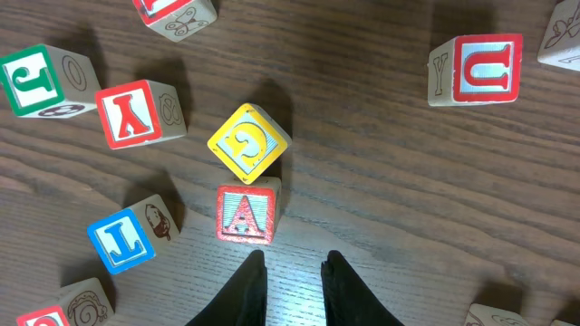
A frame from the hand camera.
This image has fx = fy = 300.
Query: If this photo were mirrored horizontally, on which side of the gripper would the block located at [49, 81] appear, right or left?
Result: right
Query: Which direction word would mislead someone about where the yellow cube located at [250, 140] is relative to the block located at [49, 81], right or left?
Result: left
Query: Is it false that the blue-faced cube located at [130, 235] sits right of the photo's centre?
Result: yes
Query: On which side should I place a label so it stays clear of the blue-faced cube located at [130, 235], right or left?
Result: right
